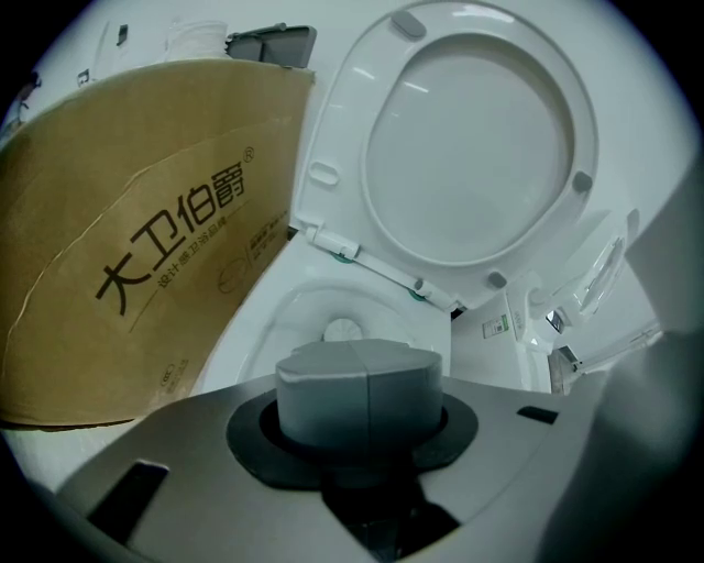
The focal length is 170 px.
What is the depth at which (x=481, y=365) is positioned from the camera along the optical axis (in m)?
0.47

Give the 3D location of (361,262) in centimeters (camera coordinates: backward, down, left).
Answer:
(-29.0, -3.8, -1.9)

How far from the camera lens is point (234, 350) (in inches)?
6.82

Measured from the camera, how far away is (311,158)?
17.3cm

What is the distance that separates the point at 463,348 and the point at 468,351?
0.094 ft

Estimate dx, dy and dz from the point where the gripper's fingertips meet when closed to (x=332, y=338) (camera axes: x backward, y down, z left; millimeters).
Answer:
(-176, 44, 39)

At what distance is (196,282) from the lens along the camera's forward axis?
28.5cm

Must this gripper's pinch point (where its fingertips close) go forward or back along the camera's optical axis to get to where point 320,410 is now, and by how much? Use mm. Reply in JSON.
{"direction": "back", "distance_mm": 59}

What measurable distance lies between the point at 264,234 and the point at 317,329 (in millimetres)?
369

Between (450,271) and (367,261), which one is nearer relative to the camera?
(450,271)

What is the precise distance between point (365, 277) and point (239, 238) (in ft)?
1.14

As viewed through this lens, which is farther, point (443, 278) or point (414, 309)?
point (414, 309)

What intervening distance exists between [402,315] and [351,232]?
18.9 centimetres

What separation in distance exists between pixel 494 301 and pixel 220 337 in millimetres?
999

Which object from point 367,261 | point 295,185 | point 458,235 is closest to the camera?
point 458,235

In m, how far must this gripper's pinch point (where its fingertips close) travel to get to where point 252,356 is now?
0.18

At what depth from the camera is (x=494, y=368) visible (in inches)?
16.27

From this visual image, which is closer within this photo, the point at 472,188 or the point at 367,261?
the point at 472,188

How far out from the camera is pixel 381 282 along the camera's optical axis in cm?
30.6

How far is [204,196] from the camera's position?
21.8 cm

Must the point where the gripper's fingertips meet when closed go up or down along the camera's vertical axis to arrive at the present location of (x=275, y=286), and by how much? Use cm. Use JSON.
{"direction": "up", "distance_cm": 4.9}

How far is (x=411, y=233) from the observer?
225 mm

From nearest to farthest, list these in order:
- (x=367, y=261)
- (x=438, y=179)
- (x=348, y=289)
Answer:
(x=438, y=179)
(x=367, y=261)
(x=348, y=289)

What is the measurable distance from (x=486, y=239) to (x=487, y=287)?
3.57 inches

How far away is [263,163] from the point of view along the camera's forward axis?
32.3cm

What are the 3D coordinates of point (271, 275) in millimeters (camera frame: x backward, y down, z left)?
(-239, -12, 120)

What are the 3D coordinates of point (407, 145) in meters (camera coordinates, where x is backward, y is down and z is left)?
(-0.150, -0.155, -0.064)
